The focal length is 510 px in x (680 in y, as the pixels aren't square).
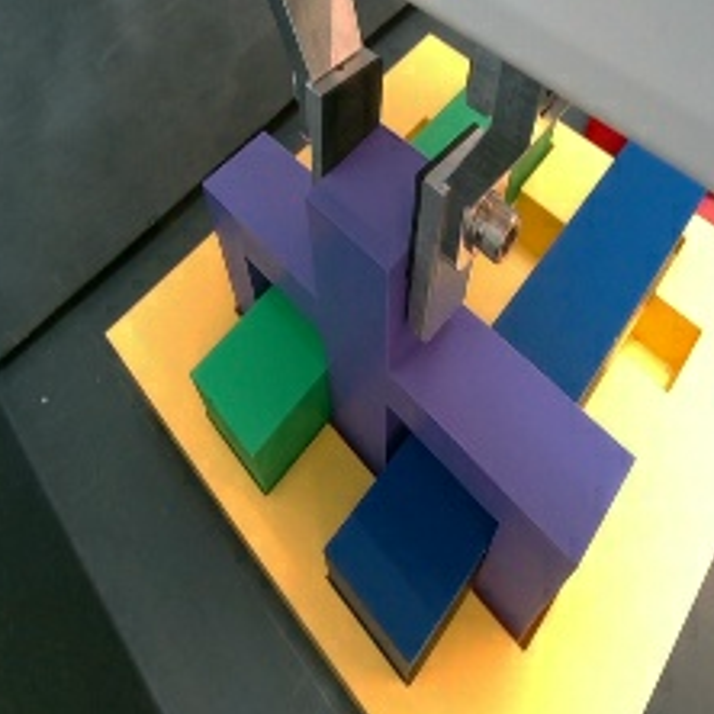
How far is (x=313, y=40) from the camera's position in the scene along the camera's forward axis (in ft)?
0.409

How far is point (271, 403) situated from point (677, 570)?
15.1 cm

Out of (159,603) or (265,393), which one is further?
(159,603)

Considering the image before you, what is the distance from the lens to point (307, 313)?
0.584ft

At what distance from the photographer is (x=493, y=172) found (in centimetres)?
10.2

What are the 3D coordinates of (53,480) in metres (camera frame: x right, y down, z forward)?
(-0.157, 0.048, 0.257)

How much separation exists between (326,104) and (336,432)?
117 millimetres

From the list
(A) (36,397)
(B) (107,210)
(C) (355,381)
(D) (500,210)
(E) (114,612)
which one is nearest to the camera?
(D) (500,210)

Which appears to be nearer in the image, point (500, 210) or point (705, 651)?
point (500, 210)

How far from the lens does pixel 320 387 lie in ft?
0.616

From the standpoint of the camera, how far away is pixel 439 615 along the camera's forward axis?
0.148 meters

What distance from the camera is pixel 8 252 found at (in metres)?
0.278

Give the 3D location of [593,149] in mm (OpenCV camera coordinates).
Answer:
(124, -82, 264)

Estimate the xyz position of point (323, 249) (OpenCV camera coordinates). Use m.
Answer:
(-0.010, -0.023, 0.143)

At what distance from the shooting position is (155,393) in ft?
0.703

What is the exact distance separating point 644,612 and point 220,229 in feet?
0.618

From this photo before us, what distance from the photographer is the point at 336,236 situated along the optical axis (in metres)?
0.133

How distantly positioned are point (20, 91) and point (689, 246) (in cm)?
35.3

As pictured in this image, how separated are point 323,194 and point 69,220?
22.5cm

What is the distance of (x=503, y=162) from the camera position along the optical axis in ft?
0.330

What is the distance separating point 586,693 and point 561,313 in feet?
0.324

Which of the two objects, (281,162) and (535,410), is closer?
(535,410)

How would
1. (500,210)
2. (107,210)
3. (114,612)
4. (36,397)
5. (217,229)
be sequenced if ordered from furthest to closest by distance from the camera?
(107,210)
(36,397)
(114,612)
(217,229)
(500,210)
